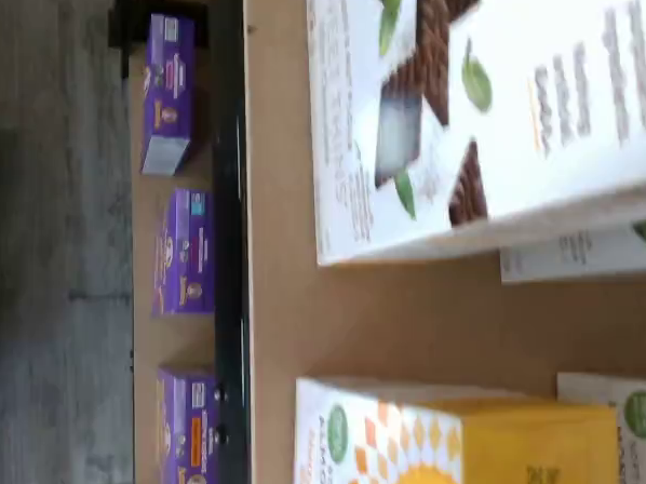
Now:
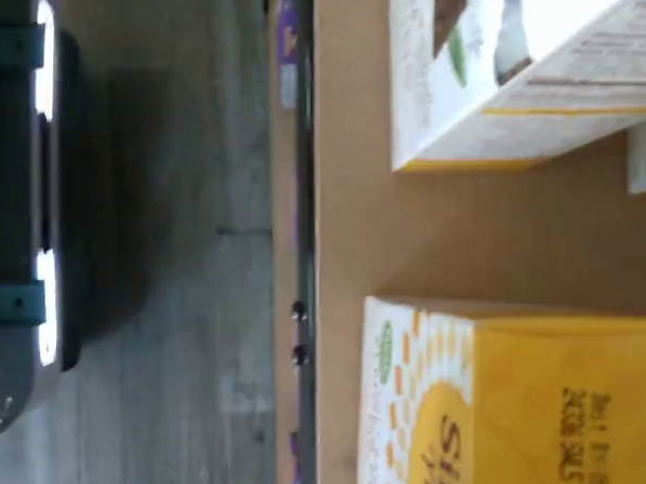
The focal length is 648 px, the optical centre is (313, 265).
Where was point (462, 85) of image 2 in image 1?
[412, 219]
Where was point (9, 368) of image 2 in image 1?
out of view
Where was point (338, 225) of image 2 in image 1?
[272, 314]
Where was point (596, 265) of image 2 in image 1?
[480, 343]
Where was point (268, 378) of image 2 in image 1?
[125, 448]
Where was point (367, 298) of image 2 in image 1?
[299, 379]
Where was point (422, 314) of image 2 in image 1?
[391, 406]
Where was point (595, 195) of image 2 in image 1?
[476, 285]
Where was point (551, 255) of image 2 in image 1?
[446, 336]
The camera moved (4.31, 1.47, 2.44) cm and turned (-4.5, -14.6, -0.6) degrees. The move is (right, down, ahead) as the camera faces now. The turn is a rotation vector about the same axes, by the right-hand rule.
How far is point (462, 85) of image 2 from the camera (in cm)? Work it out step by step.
Same point in image 1: (412, 219)
Lens distortion: small
With the camera's turn undone = (412, 219) rotated by (4.5, 14.6, 0.6) degrees = (595, 164)
Shift in x = 595 − 462 = 133 px
Pixels from centre = 595 − 313 = 282 px
Depth = (focal length × move right − pixels from centre × move ahead) / shift = (648 × 4.31 − 282 × 2.44) / 133 = (2792.88 − 688.08) / 133 = 2104.8 / 133 = 15.8 cm
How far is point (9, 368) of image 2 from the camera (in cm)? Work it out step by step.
Same point in image 1: out of view, so can't triangulate
Estimated depth ≈ 62.3 cm
